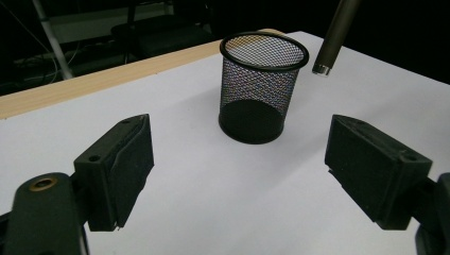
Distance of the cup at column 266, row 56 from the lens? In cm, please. 27.8 centimeters.
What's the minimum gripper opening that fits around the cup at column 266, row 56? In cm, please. 7.5 centimeters.
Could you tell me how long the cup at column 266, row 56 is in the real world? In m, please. 0.127 meters.
